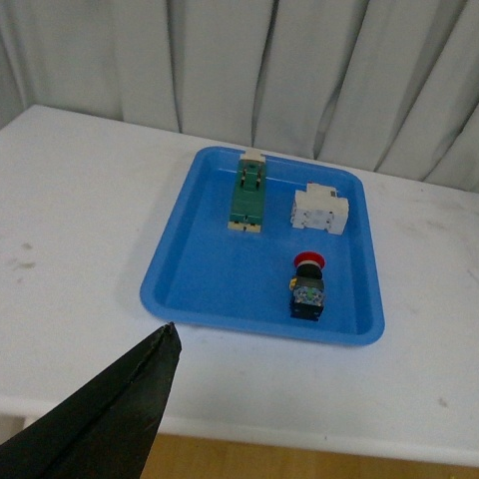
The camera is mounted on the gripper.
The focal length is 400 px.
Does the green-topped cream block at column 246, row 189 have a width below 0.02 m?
No

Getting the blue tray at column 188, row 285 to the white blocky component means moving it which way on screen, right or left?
Right

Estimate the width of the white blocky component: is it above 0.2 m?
No

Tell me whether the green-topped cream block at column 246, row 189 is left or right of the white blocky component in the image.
Left

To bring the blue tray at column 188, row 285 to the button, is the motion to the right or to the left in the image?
Right

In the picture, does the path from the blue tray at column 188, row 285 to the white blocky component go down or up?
Up

